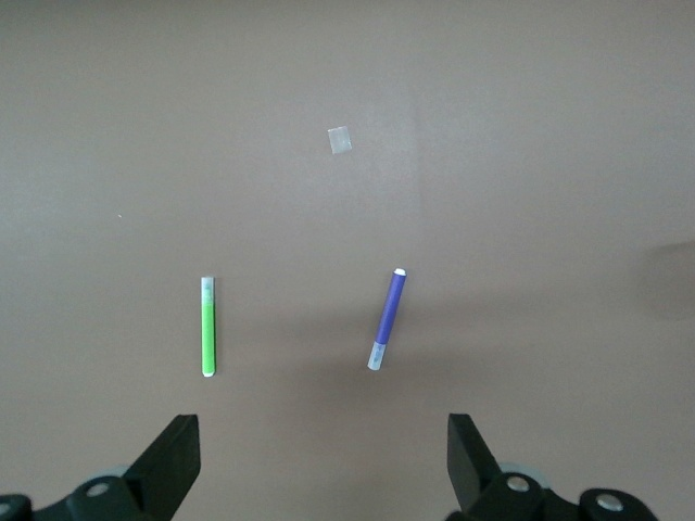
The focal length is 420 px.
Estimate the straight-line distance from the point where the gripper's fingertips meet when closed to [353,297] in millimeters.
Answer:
367

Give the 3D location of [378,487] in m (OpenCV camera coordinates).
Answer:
(0.037, 0.295, 0.555)

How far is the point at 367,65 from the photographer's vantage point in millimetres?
500

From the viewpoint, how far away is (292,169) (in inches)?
20.49

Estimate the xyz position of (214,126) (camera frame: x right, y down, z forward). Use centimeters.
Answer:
(-17.0, -17.3, 52.2)

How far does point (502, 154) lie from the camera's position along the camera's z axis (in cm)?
49.9

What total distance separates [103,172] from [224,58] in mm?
213

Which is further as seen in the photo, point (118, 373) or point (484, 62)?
point (118, 373)

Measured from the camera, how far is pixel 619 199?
49.3 cm

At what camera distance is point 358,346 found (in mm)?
537

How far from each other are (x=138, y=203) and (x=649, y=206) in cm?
62.9

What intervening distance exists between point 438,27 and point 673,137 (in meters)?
0.300

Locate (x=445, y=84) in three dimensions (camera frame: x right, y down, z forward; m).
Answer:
(0.112, -0.214, 0.495)

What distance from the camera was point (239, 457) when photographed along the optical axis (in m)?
0.566

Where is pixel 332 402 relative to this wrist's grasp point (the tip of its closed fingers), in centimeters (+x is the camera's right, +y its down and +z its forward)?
(-1.3, 11.6, 38.3)

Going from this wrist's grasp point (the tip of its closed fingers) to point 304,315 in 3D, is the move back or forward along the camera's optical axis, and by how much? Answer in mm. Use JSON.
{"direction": "forward", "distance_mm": 374}

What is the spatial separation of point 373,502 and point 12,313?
1.813ft

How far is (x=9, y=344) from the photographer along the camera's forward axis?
577mm

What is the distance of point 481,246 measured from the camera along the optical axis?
0.512 metres

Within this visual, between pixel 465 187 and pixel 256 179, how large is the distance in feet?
0.840

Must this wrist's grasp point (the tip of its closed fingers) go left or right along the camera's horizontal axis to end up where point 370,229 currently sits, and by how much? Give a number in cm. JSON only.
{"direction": "right", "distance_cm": 3.5}

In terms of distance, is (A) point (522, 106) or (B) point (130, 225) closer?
(A) point (522, 106)

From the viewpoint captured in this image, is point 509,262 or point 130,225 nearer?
point 509,262

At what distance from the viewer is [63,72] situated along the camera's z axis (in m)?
0.530

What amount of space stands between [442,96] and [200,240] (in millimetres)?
348
